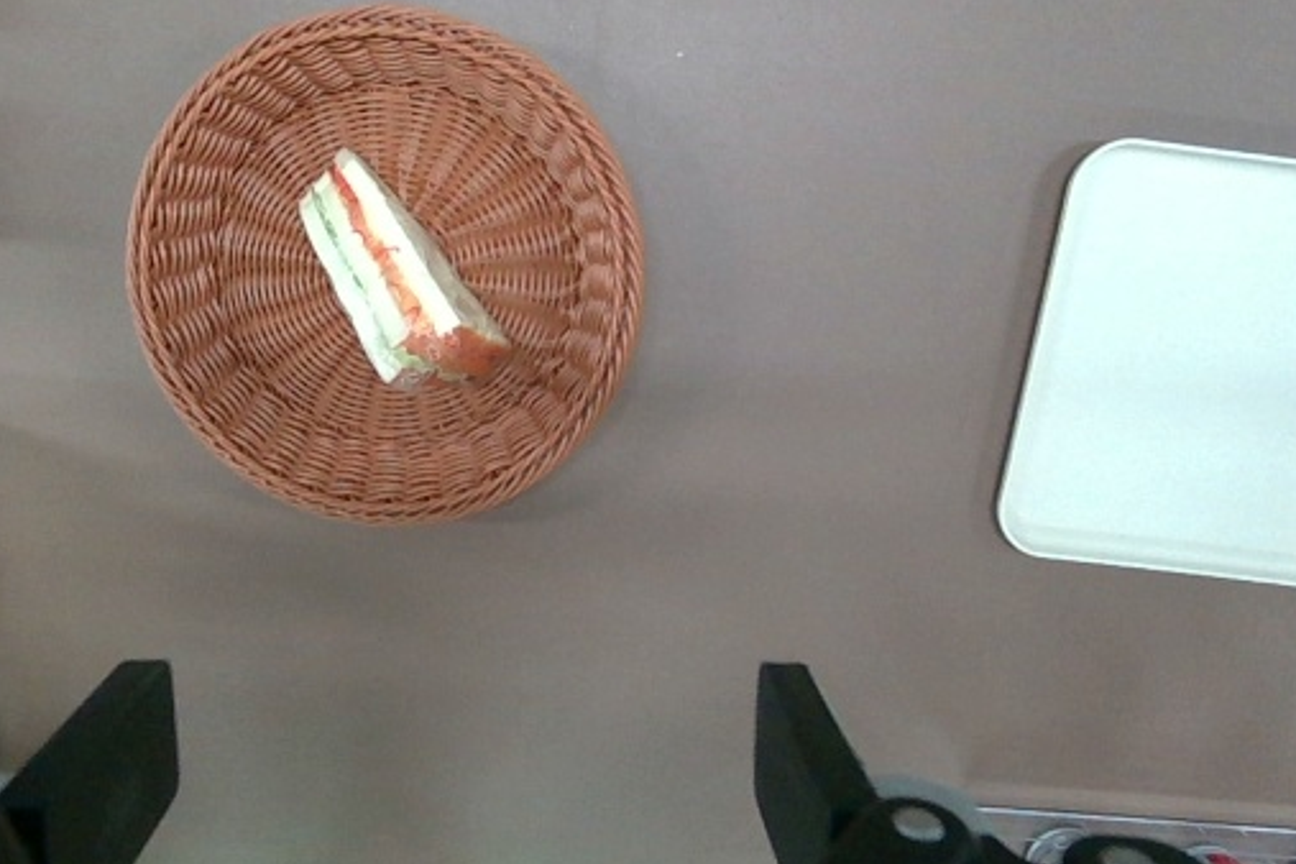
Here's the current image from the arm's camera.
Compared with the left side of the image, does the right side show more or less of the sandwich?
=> less
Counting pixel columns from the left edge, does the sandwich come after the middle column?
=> no
